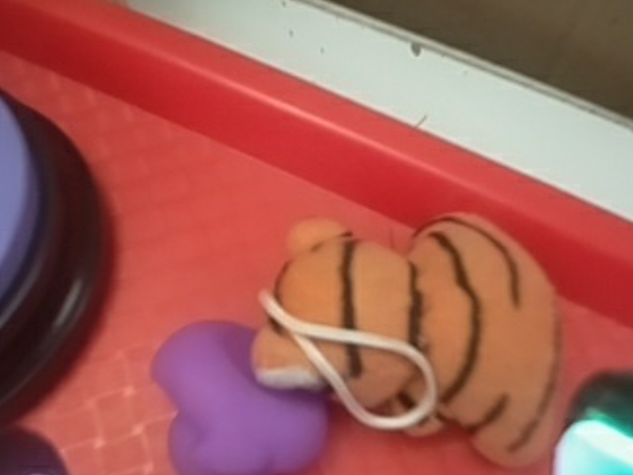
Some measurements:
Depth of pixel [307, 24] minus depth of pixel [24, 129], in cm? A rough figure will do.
6cm
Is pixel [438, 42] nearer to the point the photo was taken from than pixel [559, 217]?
No
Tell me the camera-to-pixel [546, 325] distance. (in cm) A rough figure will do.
12cm
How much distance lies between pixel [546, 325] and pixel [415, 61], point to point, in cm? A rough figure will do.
10cm
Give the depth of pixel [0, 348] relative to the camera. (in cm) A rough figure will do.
12cm
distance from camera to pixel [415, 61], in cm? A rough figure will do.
19cm
